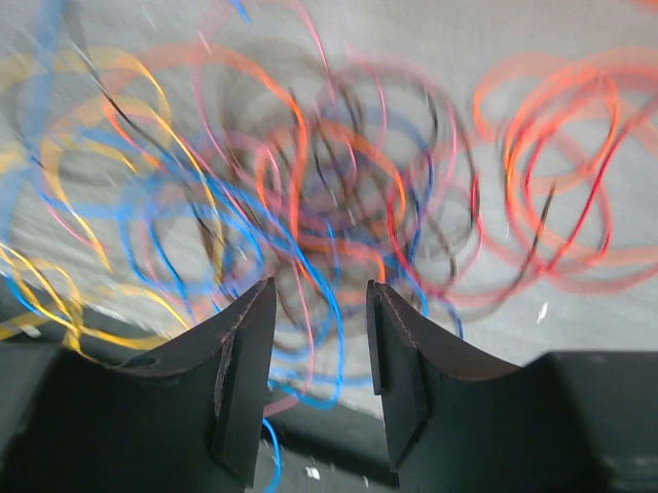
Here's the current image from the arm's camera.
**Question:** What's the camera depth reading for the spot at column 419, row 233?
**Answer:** 9.1 inches

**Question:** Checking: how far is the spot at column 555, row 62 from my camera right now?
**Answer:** 8.7 inches

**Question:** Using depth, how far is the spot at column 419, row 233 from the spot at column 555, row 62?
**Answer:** 4.7 inches

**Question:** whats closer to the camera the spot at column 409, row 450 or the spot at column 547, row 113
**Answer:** the spot at column 409, row 450

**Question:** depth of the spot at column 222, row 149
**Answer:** 9.1 inches

